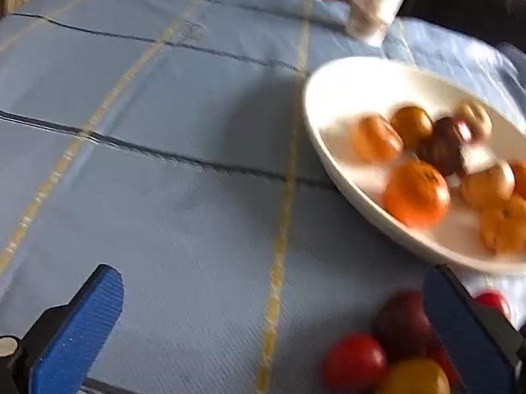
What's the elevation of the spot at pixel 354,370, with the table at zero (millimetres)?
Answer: 23mm.
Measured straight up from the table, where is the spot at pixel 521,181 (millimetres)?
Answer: 40mm.
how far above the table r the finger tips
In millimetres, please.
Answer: 70mm.
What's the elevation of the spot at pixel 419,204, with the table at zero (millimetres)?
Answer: 36mm.
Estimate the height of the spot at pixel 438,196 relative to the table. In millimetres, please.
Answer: 42mm.
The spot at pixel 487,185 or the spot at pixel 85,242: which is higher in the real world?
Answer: The spot at pixel 487,185.
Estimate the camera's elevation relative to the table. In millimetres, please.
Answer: 184mm.
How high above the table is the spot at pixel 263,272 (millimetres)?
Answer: 0mm.
